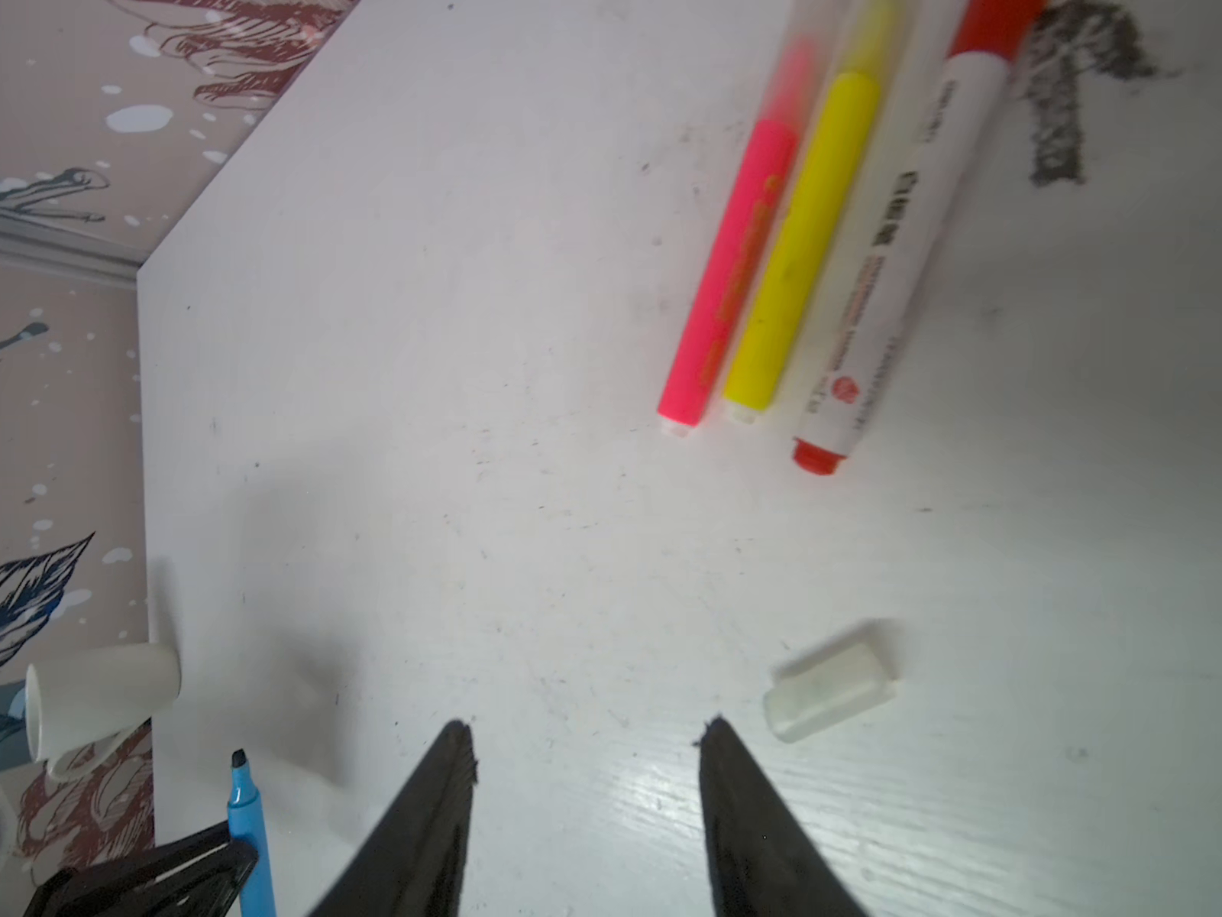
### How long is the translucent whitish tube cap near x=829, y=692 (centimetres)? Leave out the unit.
3.8

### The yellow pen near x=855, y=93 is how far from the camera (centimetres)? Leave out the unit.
14.9

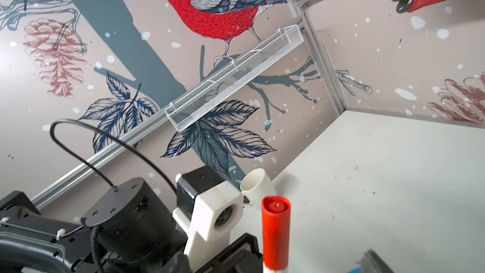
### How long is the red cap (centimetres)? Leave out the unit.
3.6

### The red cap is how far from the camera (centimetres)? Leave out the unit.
11.4

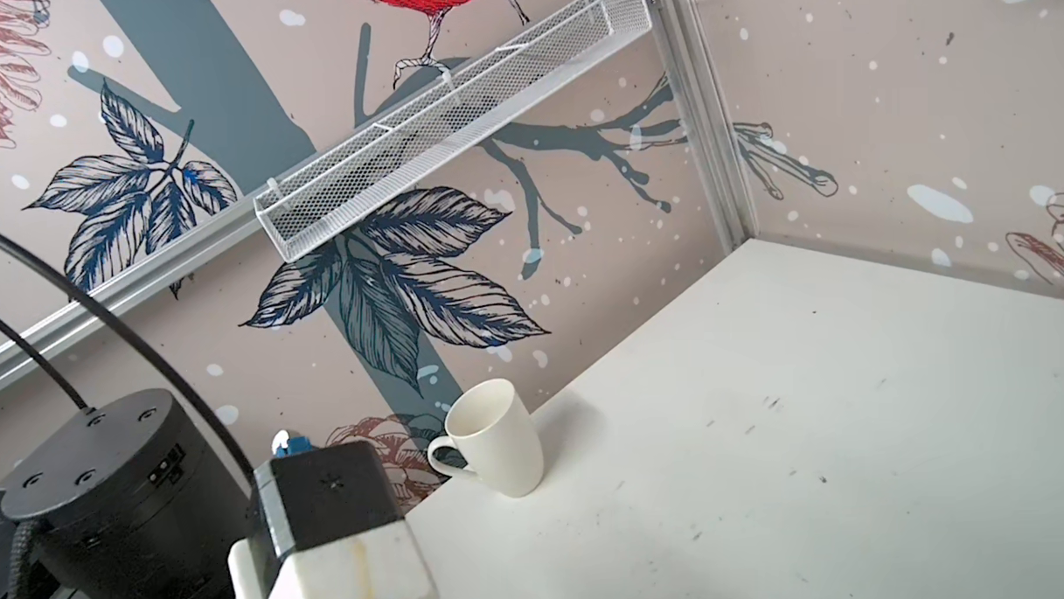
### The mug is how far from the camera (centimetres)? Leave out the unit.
63.4

